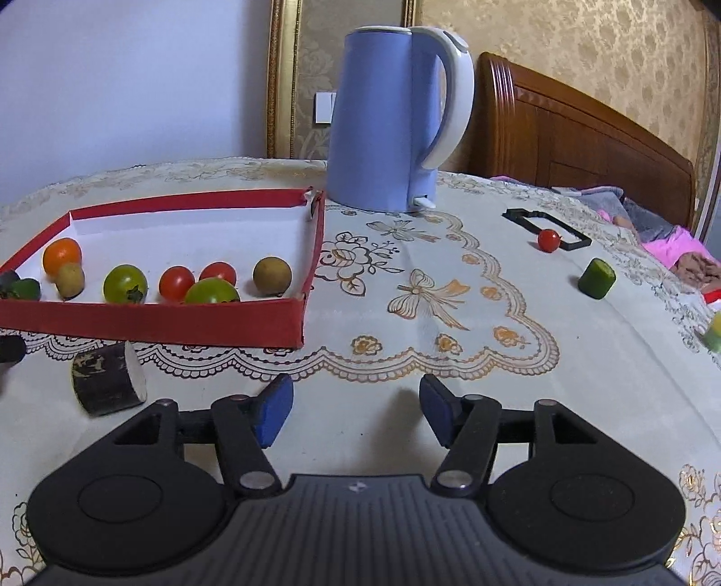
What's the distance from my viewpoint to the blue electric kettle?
33.8 cm
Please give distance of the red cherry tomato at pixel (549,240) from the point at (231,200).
34.9 cm
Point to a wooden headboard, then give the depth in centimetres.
(586,135), 93.5 cm
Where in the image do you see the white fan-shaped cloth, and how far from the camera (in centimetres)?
No white fan-shaped cloth in view
